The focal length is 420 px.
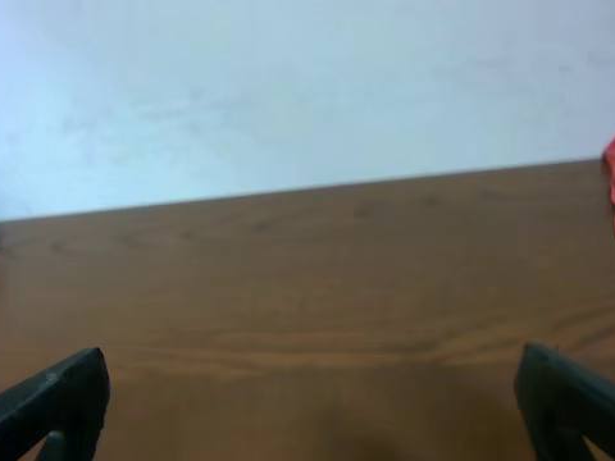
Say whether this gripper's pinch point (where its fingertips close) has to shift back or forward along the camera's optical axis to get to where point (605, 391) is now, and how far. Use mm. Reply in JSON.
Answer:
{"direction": "back", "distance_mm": 23}

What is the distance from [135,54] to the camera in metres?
0.534

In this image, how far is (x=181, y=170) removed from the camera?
24.39 inches

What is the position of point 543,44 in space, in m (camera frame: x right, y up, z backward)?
(0.269, 0.212, -0.467)

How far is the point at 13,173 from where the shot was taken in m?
0.660

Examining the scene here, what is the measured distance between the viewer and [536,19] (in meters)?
0.456

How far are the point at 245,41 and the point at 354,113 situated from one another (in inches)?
6.37

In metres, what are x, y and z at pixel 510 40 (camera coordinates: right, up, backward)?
(0.233, 0.218, -0.470)

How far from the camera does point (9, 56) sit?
0.558 metres

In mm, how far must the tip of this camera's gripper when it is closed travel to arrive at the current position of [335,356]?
266

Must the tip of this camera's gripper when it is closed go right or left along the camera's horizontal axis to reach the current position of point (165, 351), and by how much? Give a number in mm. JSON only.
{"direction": "left", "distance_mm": 133}

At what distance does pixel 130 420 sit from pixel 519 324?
0.327 m

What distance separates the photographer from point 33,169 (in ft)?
2.136

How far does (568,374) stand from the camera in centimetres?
7.8

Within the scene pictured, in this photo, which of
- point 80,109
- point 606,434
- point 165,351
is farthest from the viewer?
point 80,109

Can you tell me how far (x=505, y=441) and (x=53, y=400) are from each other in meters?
0.278

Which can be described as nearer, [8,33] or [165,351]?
[165,351]

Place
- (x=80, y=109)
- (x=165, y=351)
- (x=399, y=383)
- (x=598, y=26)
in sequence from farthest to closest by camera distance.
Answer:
(x=80, y=109) → (x=598, y=26) → (x=165, y=351) → (x=399, y=383)

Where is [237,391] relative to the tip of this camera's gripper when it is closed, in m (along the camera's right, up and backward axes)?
(-0.057, -0.096, -0.243)

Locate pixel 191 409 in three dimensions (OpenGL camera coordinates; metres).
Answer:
(-0.092, -0.142, -0.331)

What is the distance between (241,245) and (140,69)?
26.9 centimetres

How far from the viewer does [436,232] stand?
0.475 m

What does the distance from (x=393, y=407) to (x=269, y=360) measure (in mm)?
113

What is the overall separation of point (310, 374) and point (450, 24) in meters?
0.408

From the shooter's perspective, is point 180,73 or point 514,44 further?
point 180,73

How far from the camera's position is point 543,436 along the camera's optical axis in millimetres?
83

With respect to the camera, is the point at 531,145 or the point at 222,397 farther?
the point at 531,145
